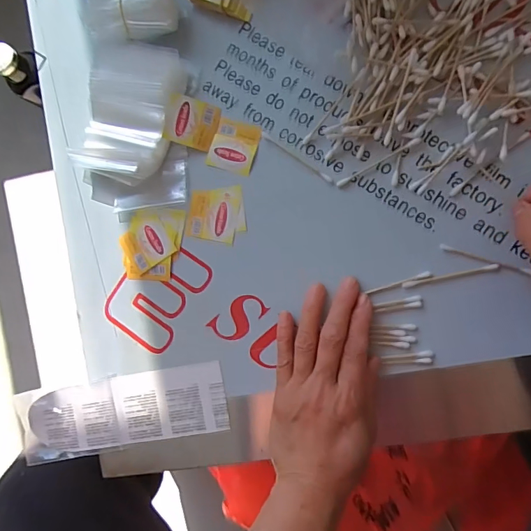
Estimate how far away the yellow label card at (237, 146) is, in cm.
36.7
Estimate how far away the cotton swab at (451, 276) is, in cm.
33.8
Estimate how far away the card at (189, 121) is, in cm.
36.7
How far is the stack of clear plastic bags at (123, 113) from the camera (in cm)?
36.7
